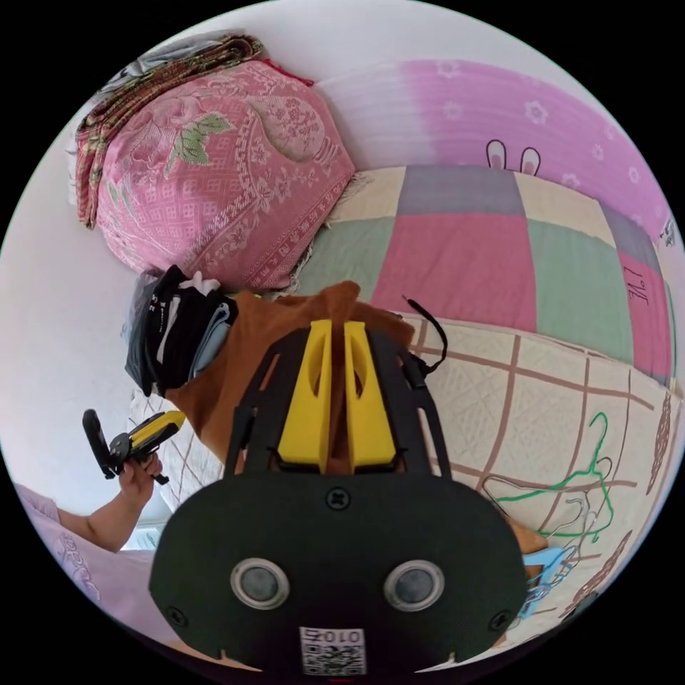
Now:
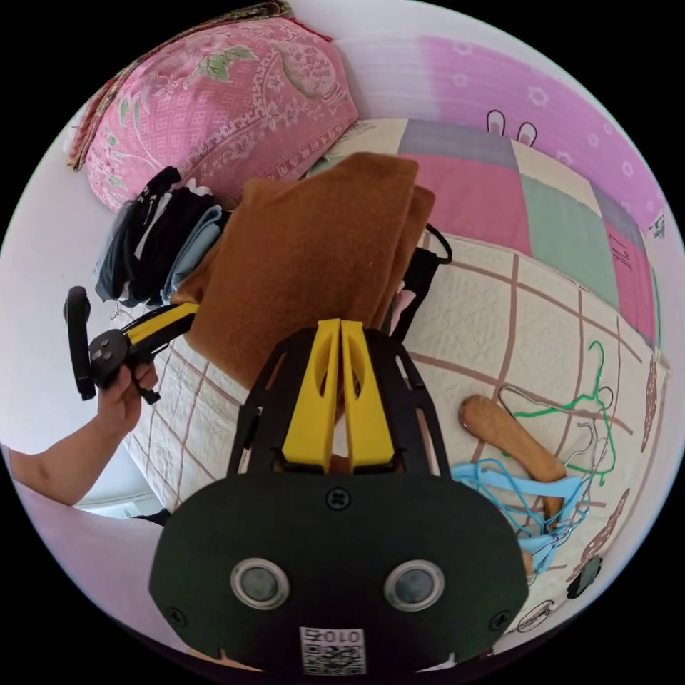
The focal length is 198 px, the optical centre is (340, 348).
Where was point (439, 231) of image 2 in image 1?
[436, 318]
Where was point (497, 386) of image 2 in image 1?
[482, 477]
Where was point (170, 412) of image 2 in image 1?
[199, 469]
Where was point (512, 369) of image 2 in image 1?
[499, 461]
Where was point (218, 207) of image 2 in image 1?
[225, 307]
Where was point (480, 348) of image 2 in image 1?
[468, 444]
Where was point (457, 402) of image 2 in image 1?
hidden
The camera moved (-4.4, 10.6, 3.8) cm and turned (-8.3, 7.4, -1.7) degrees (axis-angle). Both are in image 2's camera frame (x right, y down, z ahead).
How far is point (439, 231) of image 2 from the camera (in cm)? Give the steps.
Same point in image 1: (436, 318)
Lens distortion: too large to triangulate
Depth by eye ≈ 28.0 cm
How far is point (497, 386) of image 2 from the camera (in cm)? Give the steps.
Same point in image 1: (482, 477)
Lens distortion: too large to triangulate
Depth by eye ≈ 21.5 cm
